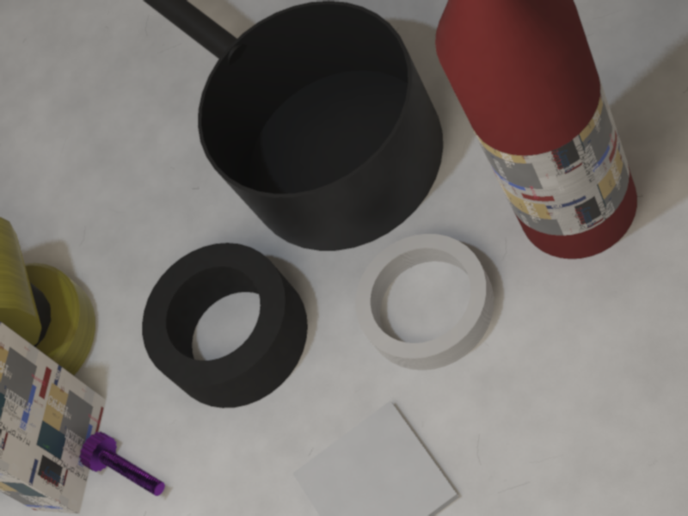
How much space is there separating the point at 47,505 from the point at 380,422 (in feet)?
0.857

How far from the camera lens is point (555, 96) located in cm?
87.1

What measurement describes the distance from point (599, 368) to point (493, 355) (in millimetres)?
78

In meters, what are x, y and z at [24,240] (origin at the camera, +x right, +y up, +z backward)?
(-0.271, 0.015, -1.227)

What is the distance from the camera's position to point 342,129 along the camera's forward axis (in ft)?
3.818

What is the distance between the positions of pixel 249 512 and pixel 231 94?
1.073ft

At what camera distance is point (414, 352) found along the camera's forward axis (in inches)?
40.74

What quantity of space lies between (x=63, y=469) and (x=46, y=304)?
0.455ft

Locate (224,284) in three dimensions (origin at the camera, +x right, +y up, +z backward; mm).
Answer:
(-93, -20, -1119)

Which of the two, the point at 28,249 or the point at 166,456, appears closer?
the point at 166,456

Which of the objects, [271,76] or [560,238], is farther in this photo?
[271,76]

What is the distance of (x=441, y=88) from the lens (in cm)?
115.5

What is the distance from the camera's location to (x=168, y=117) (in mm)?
1234

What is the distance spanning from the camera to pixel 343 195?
3.435 feet

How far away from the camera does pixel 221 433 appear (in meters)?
1.085

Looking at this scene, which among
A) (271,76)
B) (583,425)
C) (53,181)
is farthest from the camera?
(53,181)

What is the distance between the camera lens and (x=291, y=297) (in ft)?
3.541

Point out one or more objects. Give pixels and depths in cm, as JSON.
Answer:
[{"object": "bolt", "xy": [107, 455], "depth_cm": 108.7}]
